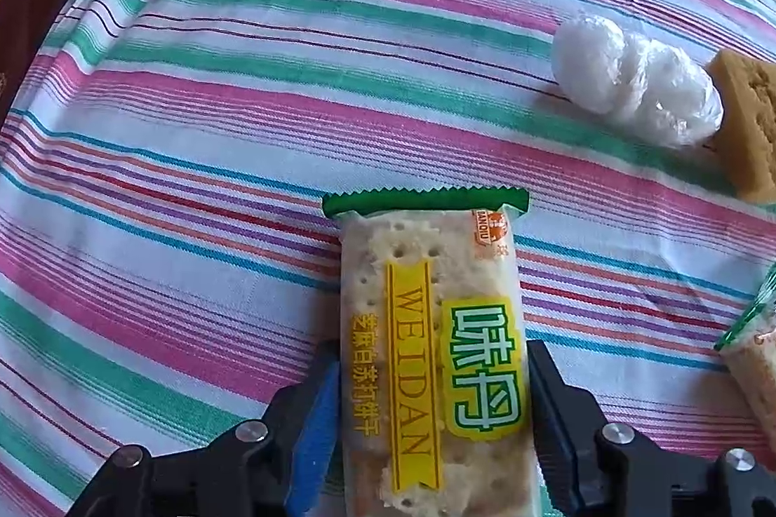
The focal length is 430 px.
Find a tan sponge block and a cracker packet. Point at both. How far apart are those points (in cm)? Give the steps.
Tan sponge block: pixel (767, 141), depth ≈ 14.1 cm
Cracker packet: pixel (436, 410), depth ≈ 9.7 cm
Gap across the image ≈ 16.5 cm
Depth gap = 14.1 - 9.7 = 4.4 cm
Total distance = sqrt(gap across the image^2 + depth gap^2) = sqrt(16.5^2 + 4.4^2) = 17.1 cm
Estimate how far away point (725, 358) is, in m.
0.122
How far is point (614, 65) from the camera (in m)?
0.135
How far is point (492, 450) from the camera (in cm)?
9.2
